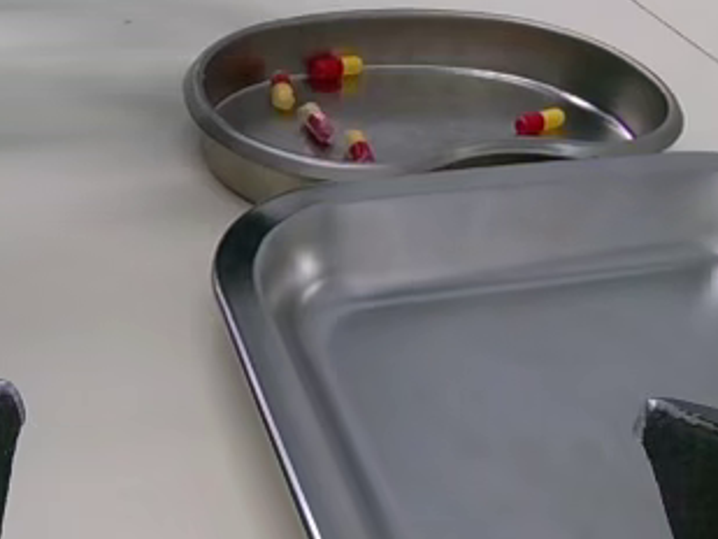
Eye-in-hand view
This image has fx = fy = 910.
[INFO] depth reading for the surface at (270,112): 346 millimeters
[INFO] proximity winner the surface at (510,235) vs the surface at (424,447): The surface at (424,447)
[INFO] the surface at (623,59) camera distance: 371 millimeters
